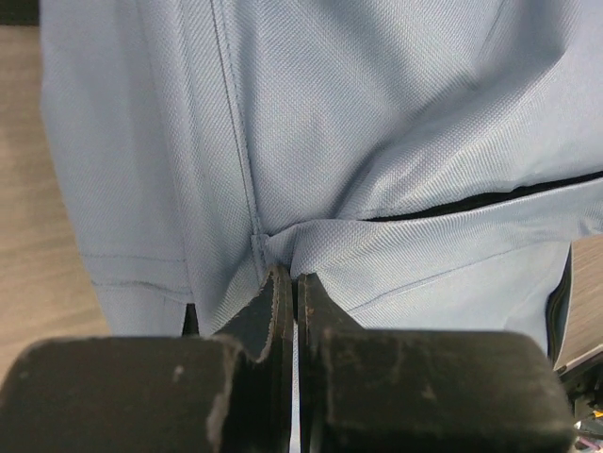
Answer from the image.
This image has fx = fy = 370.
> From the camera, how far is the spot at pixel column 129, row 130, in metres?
0.132
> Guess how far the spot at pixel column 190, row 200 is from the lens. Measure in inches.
5.0
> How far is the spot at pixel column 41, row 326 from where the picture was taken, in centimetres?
21.0
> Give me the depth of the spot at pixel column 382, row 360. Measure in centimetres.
3.3
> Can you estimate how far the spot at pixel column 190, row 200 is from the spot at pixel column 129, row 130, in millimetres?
35
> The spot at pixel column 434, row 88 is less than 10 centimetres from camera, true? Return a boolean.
false
